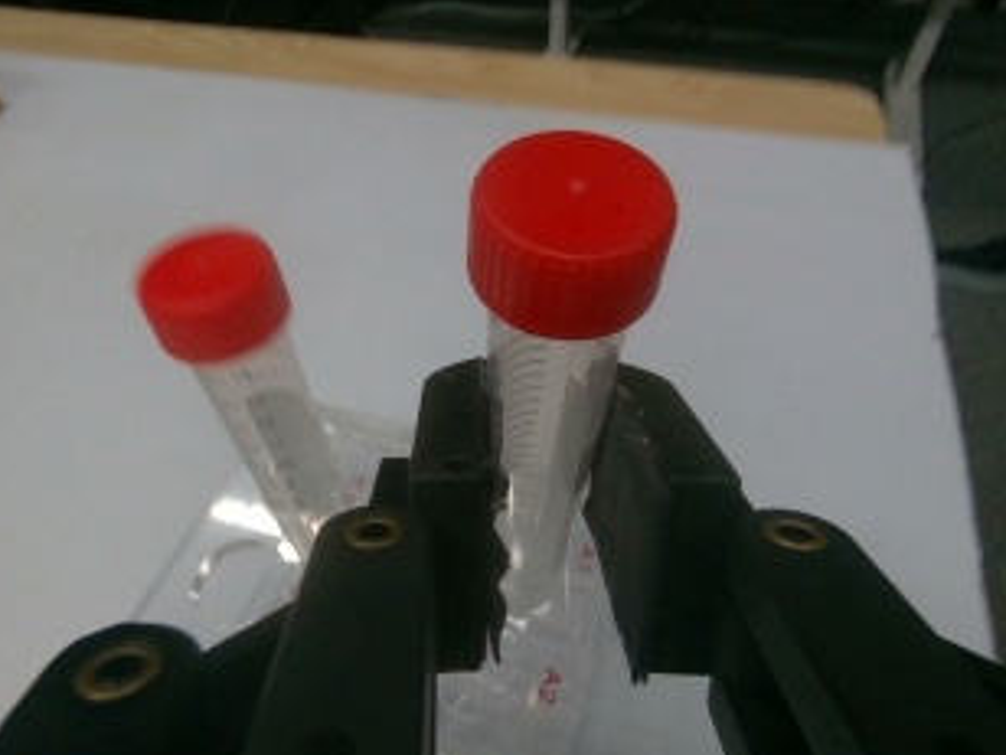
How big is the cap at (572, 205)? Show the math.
Physical size ~ 1.7 cm
Endpoints: (565, 338), (577, 133)
Apparent size = sqrt((577 - 565)**2 + (338 - 133)**2) = 205 px
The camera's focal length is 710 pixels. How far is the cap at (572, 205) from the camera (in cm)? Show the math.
Depth = focal length * physical size / apparent size = 710 * 1.7 / 205 = 5.9 cm
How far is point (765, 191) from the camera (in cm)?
31.4
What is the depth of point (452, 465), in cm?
7.9
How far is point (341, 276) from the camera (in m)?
0.29
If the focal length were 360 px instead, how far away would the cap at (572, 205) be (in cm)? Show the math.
Depth = focal length * physical size / apparent size = 360 * 1.7 / 205 = 3.0 cm
